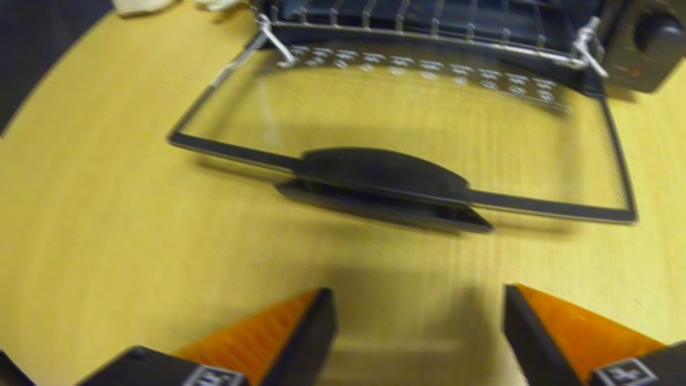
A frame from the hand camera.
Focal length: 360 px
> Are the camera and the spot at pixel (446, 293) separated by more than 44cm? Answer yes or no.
no
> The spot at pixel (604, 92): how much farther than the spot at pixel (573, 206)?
About 3.2cm further away.
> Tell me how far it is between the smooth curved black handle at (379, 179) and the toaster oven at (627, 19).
Roughly 19.8cm.
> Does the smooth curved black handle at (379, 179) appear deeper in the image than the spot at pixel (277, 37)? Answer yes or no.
no
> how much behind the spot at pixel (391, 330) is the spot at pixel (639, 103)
Around 4.2cm, I think.
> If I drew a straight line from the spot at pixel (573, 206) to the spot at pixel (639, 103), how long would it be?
The distance is about 17.8cm.
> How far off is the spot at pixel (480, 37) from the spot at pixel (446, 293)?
Estimated: 18.4cm.
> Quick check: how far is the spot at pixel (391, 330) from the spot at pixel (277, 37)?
~23.8cm
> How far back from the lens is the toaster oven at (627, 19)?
That's 14.8cm.
